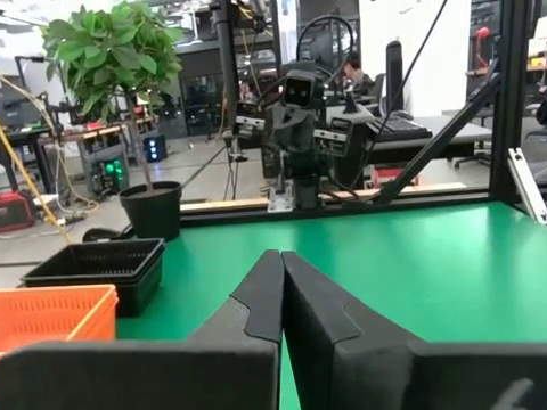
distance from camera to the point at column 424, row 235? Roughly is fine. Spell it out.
six hundred fourteen millimetres
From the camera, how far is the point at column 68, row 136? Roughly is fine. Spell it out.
three thousand six hundred ninety-nine millimetres
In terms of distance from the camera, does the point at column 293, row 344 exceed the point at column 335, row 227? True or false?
false
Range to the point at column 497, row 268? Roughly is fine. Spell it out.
four hundred ninety-three millimetres
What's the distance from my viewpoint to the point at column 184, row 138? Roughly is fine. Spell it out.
four thousand eight hundred seventy millimetres
